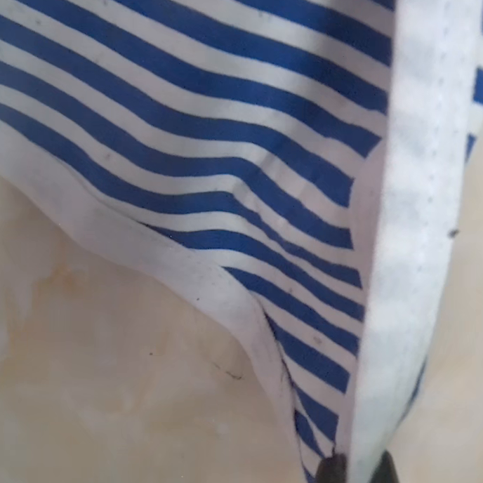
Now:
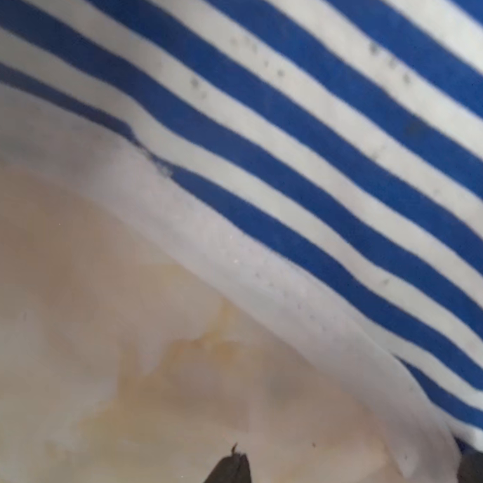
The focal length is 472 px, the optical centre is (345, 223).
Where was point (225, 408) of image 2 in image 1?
[83, 334]
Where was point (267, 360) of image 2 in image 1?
[99, 281]
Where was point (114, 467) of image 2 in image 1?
[20, 415]
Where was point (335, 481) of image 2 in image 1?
[177, 386]
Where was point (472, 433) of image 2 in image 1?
[247, 308]
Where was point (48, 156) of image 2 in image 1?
out of view
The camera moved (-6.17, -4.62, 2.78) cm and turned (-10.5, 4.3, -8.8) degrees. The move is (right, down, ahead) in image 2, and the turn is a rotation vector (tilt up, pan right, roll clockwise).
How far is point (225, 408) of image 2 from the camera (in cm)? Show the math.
Same point in image 1: (83, 334)
Lens distortion: small, but non-square pixels can throw off triangulation
Estimated depth ≈ 10.6 cm
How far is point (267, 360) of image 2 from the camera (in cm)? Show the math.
Same point in image 1: (99, 281)
Lens distortion: small, but non-square pixels can throw off triangulation
Estimated depth ≈ 9.7 cm
